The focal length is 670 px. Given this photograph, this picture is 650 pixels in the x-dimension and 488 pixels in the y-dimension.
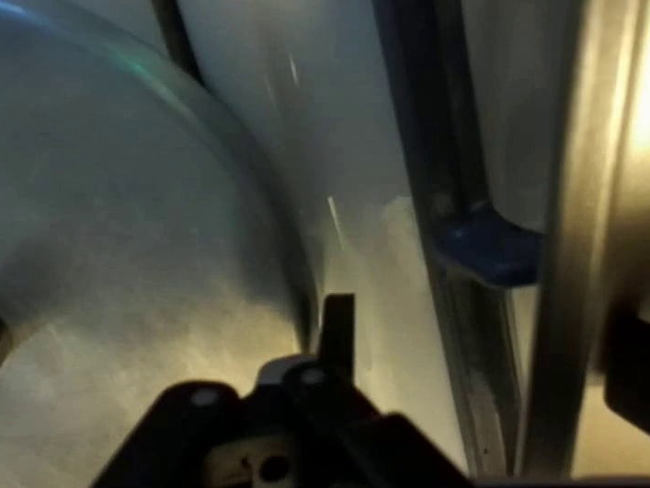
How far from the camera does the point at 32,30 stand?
13.4cm

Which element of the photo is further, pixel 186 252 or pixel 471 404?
pixel 471 404

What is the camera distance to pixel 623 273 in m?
0.139

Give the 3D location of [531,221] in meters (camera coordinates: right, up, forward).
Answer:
(0.052, 0.006, 0.167)

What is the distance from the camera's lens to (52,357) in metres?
0.166

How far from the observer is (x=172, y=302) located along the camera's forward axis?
15.6cm

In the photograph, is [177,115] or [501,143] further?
[501,143]

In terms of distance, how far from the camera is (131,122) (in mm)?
139

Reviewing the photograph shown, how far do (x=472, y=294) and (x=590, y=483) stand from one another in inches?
3.35

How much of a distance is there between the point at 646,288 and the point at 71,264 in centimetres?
12.6

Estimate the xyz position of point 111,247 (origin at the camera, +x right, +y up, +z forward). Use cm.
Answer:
(-4.7, -0.1, 15.1)

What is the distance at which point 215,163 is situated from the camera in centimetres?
14.1

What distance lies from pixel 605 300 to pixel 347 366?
5.9 centimetres

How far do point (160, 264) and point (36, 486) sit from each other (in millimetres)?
83

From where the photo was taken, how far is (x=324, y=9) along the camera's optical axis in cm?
14.8

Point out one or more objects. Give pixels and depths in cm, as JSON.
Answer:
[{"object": "metal lid", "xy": [47, 215], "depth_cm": 15.0}]

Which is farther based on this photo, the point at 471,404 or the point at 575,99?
the point at 471,404

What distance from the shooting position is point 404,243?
0.172 m
